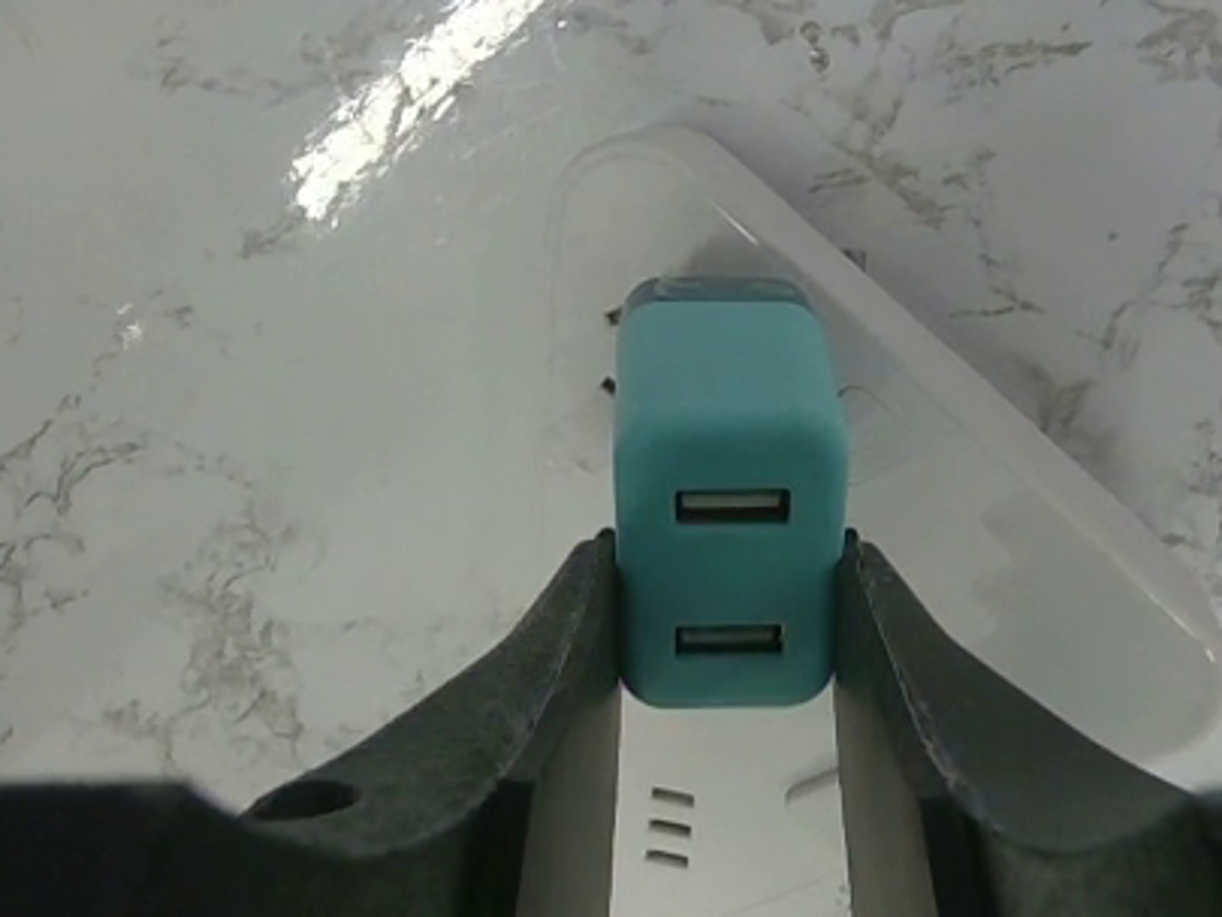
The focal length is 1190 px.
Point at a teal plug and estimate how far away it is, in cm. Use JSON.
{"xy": [728, 466], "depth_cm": 12.9}
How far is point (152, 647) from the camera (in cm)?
23.3
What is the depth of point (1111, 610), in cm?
18.2
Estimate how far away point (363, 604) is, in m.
0.23
